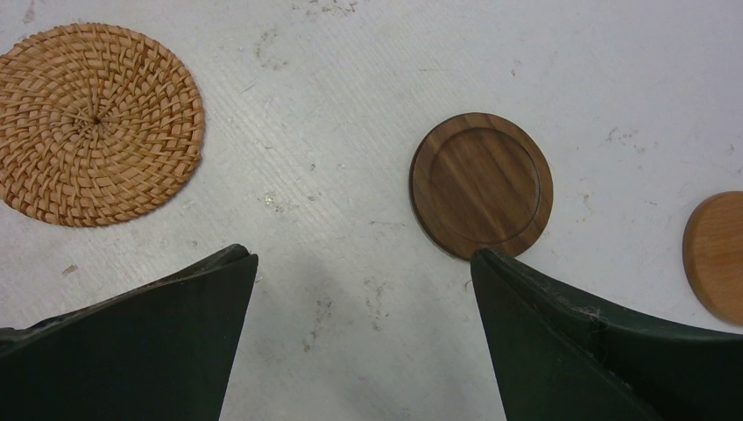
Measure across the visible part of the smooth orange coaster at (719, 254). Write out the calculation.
Real size ~ 7.7 cm
Opposite edges: (712, 196), (712, 313)
Size in pixels = 313 - 196 = 117 px
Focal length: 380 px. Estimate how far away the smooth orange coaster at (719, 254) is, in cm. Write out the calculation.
Distance from the camera = focal length * real size / size in pixels = 380 * 7.7 / 117 = 25.0 cm
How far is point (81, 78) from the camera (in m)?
0.19
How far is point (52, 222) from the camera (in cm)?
18.2
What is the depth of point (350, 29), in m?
0.23
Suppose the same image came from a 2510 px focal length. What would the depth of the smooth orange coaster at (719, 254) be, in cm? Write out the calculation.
Distance from the camera = focal length * real size / size in pixels = 2510 * 7.7 / 117 = 165.2 cm
